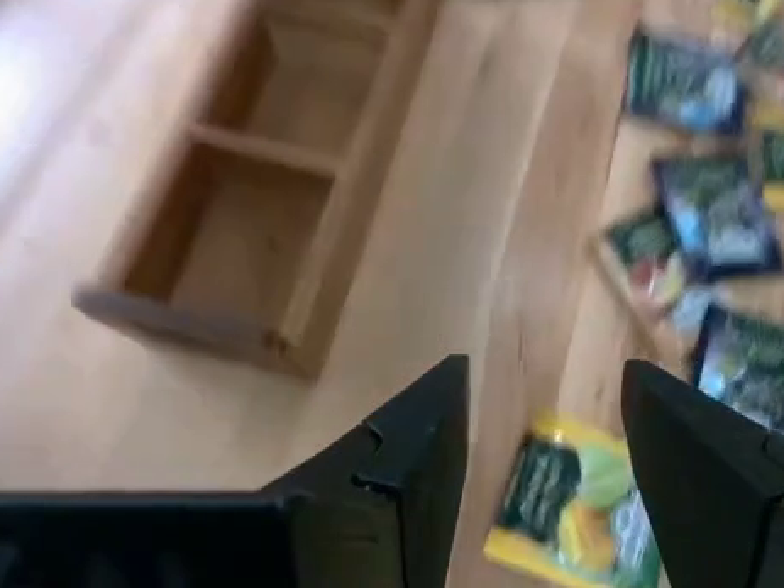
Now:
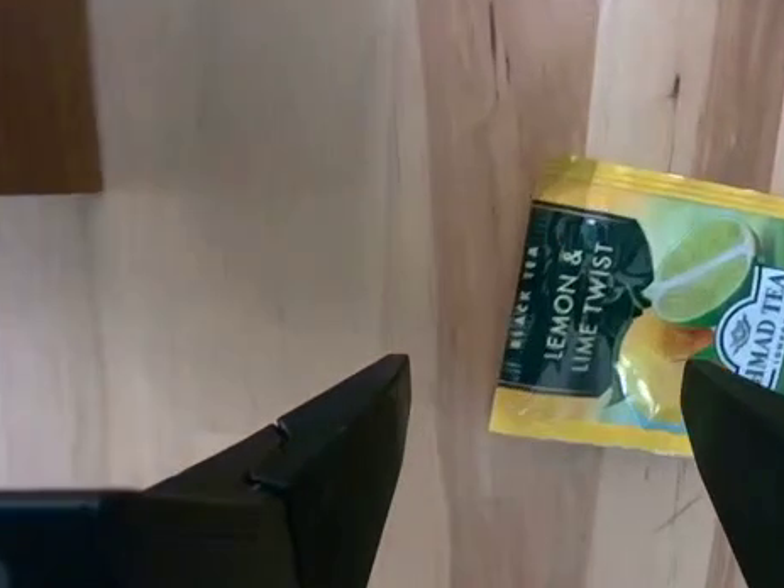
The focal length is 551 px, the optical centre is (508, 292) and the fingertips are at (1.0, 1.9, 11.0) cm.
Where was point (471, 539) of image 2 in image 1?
out of view
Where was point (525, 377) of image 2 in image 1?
[509, 522]
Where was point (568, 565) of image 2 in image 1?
out of view
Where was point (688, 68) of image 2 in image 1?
[606, 385]
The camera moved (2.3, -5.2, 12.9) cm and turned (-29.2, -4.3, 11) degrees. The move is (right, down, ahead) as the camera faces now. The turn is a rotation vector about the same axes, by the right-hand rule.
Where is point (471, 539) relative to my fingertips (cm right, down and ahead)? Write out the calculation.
Match in image 1: out of view, so can't triangulate
Estimated depth ≈ 14.2 cm
Right of the camera = (x − centre x) × depth / focal length = (471 − 508) × 14.2 / 551 = -1.0 cm
Down from the camera = (y − centre y) × depth / focal length = (539 − 292) × 14.2 / 551 = 6.4 cm
Offset = (right, down, depth) − fingertips = (-1.0, 6.4, 14.2) − (1.0, 1.9, 11.0) = (-2.0, 4.5, 3.2) cm
Between the fingers? no
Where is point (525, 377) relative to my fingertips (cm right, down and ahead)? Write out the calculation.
Match in image 1: (509, 522)
Lens distortion: small
Without the rotation = (509, 522) rotated by (29.2, 4.3, -11) degrees = (564, 223)
Parallax in y = 223 − 377 = -154 px
Pixels from centre = 223 − 292 = -69 px
Depth = (focal length × move down − pixels from centre × move ahead) / parallax = (551 × (-5.2) − (-69) × 12.9) / (-154) = (-2865.2 − (-890.1)) / (-154) = -1975.1 / (-154) = 12.8 cm
Right of the camera = (x − centre x) × depth / focal length = (525 − 508) × 12.8 / 551 = 0.4 cm
Down from the camera = (y − centre y) × depth / focal length = (377 − 292) × 12.8 / 551 = 2.0 cm
Offset = (right, down, depth) − fingertips = (0.4, 2.0, 12.8) − (1.0, 1.9, 11.0) = (-0.6, 0.1, 1.8) cm
Between the fingers? no
